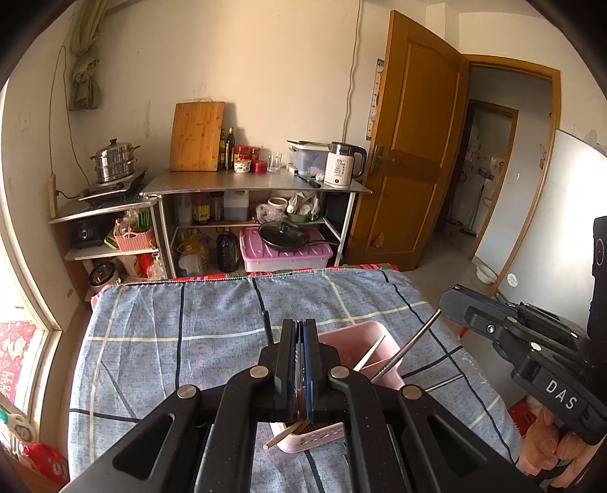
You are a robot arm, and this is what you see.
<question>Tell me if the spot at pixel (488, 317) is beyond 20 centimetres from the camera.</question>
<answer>no</answer>
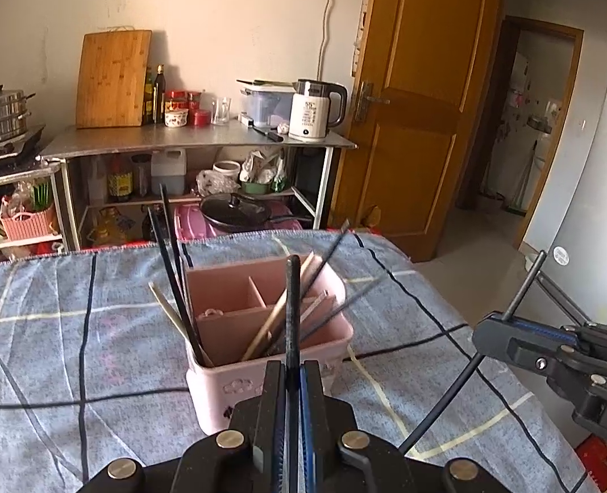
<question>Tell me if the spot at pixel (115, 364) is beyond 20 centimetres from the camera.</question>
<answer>yes</answer>
